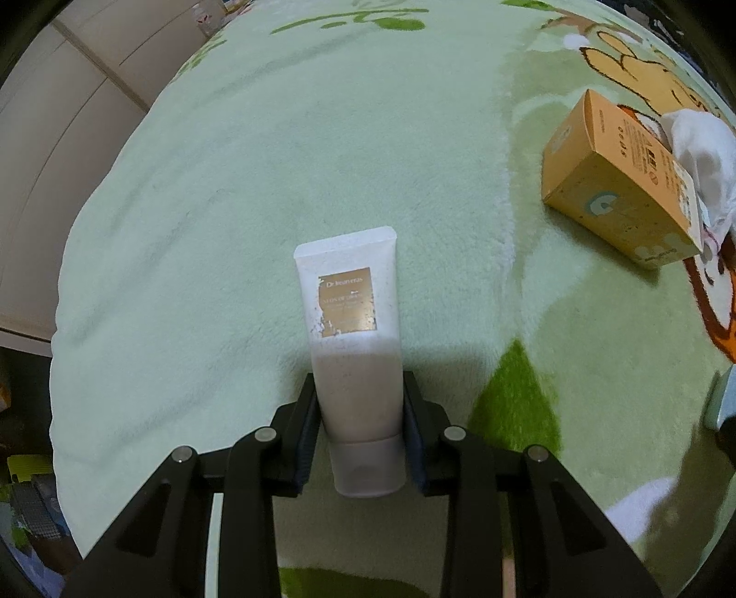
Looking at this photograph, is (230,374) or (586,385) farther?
(230,374)

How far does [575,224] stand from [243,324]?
0.472 ft

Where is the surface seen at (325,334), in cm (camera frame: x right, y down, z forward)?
(-1.2, 0.9, 9.7)

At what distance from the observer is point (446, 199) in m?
0.102

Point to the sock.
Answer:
[704, 143]

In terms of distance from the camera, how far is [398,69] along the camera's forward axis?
0.127 m

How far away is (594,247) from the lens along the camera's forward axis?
85 mm

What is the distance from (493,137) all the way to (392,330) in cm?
10.2

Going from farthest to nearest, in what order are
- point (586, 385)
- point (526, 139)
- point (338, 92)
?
1. point (338, 92)
2. point (526, 139)
3. point (586, 385)

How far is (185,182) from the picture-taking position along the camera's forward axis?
13.8 centimetres

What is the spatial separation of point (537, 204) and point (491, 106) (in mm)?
65

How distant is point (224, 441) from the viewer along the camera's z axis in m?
0.099

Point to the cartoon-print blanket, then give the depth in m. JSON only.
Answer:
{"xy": [322, 161], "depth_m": 0.117}

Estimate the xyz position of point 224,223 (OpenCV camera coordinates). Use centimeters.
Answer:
(-6.6, -4.1, 12.2)

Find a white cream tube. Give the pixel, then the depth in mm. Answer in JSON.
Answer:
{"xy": [352, 313], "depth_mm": 95}

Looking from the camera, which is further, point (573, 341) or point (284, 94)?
point (284, 94)

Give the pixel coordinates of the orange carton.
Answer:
(621,203)

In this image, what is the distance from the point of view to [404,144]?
0.365ft

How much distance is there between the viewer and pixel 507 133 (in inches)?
4.07

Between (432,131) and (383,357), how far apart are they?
4.08 inches

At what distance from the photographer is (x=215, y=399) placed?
0.103 m
